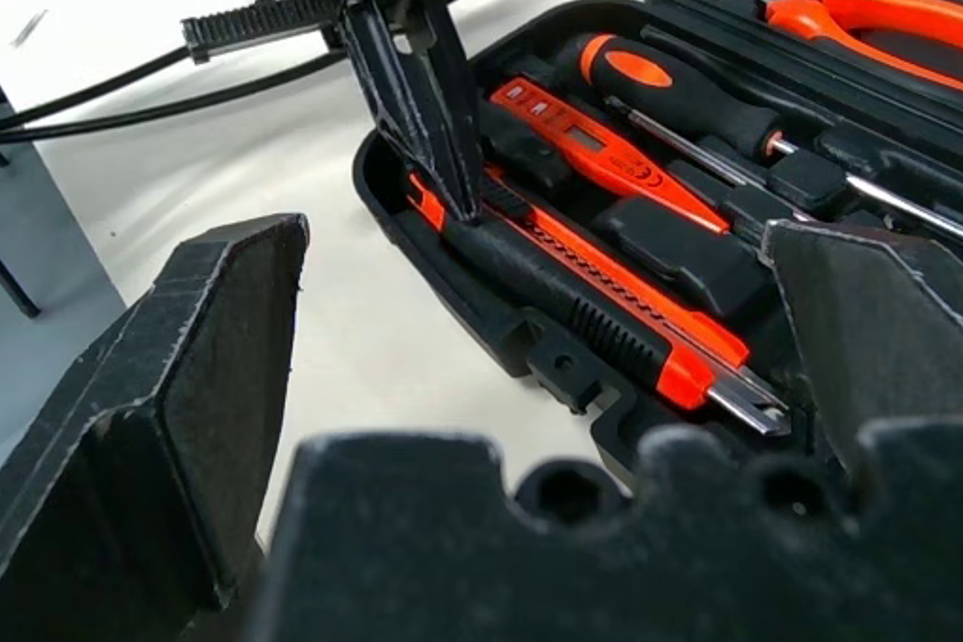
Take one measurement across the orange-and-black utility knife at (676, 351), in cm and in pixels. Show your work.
Physical size ≈ 10.5 cm
Opposite edges: (482, 218), (789, 429)
Size in pixels = √((789 − 482)² + (429 − 218)²) = 373 px
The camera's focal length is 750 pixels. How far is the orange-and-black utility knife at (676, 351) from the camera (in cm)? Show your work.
Distance = focal length × physical size / size in pixels = 750 × 10.5 / 373 = 21.1 cm
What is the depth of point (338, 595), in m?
0.041
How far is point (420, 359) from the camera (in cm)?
23.5
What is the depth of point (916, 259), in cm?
7.3
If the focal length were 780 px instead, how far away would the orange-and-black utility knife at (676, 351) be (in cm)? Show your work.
Distance = focal length × physical size / size in pixels = 780 × 10.5 / 373 = 22.0 cm
